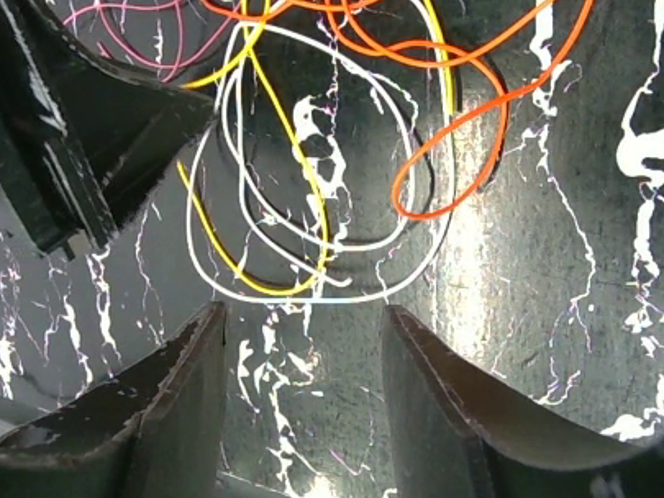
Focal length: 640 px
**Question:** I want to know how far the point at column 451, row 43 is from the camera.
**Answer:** Somewhere near 23.4 cm.

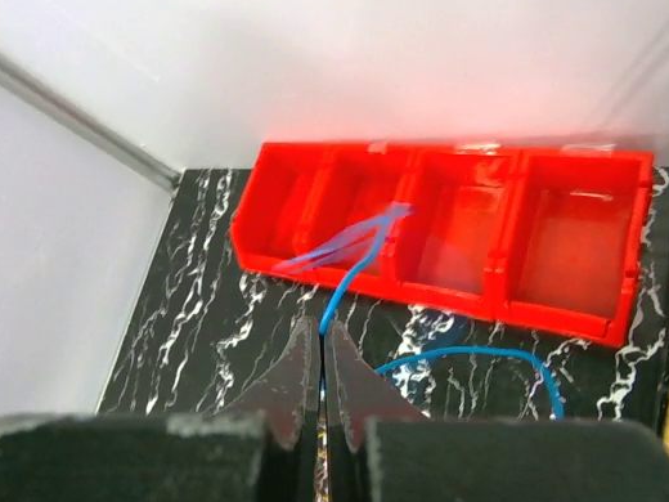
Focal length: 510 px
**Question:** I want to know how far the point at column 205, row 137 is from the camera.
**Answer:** Somewhere near 76.2 cm.

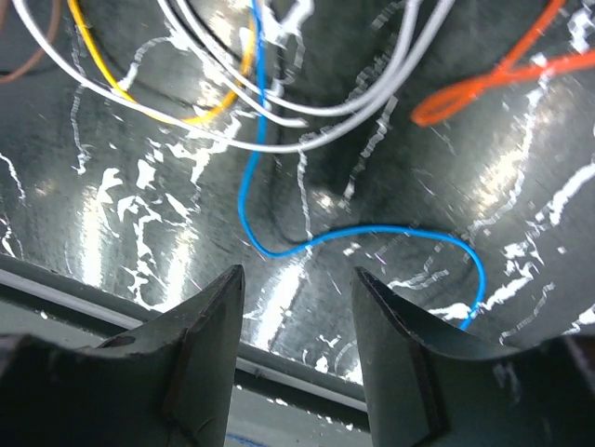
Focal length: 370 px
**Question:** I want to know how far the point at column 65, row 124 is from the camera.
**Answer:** Somewhere near 15.7 cm.

